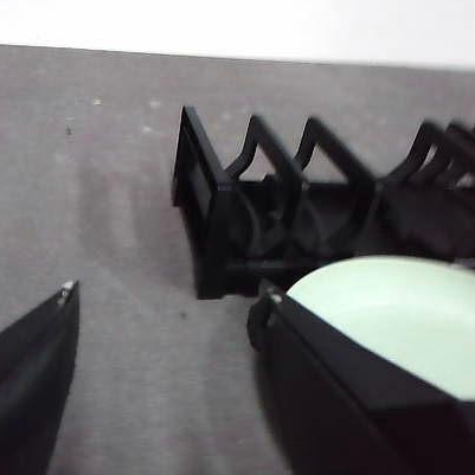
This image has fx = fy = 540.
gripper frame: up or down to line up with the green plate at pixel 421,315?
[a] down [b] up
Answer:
[a]
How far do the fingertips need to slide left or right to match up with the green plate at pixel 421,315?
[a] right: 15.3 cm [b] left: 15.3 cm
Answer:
[a]
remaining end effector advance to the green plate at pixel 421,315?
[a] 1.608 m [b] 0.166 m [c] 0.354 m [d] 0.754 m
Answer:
[b]
